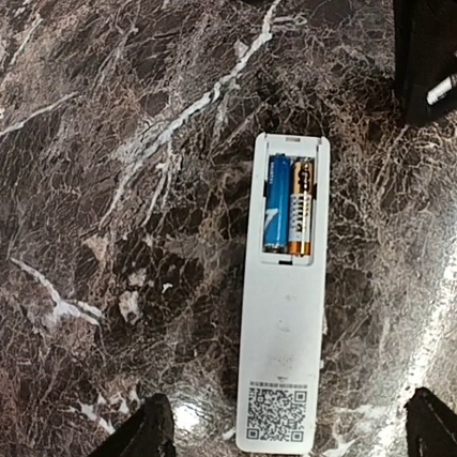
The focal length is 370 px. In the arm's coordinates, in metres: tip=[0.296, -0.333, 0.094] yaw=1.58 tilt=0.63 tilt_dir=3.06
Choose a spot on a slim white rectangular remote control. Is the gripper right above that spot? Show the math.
Slim white rectangular remote control: at (282, 336)
Going straight down, the gripper lands at: (283, 371)
Error right in the picture: about 0.000 m
Error up in the picture: about 0.016 m
Picture right, in the arm's axes = (cos(yaw), sin(yaw)) = (cos(1.58), sin(1.58)) = (-0.009, 1.000)
Picture up, in the arm's axes = (-sin(yaw), cos(yaw)) = (-1.000, -0.009)
Move = error right * picture right + error up * picture up = 0.000 * (-0.009, 1.000) + 0.016 * (-1.000, -0.009) = (-0.016, 0.000) m
Target = tip + move = (0.296, -0.333) + (-0.016, 0.000) = (0.280, -0.333) m
Length of the move = sqrt((-0.016)^2 + 0.000^2) = 0.016 m
Lined up (within 0.02 m)? 0.016 < 0.02, so yes
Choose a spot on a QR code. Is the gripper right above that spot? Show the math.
QR code: at (276, 409)
Going straight down, the gripper lands at: (283, 371)
Error right in the picture: about -0.003 m
Error up in the picture: about -0.018 m
Picture right, in the arm's axes = (cos(yaw), sin(yaw)) = (cos(1.58), sin(1.58)) = (-0.009, 1.000)
Picture up, in the arm's axes = (-sin(yaw), cos(yaw)) = (-1.000, -0.009)
Move = error right * picture right + error up * picture up = -0.003 * (-0.009, 1.000) + (-0.018) * (-1.000, -0.009) = (0.018, -0.003) m
Target = tip + move = (0.296, -0.333) + (0.018, -0.003) = (0.314, -0.336) m
Length of the move = sqrt(0.018^2 + (-0.003)^2) = 0.018 m
Lined up (within 0.02 m)? 0.018 < 0.02, so yes
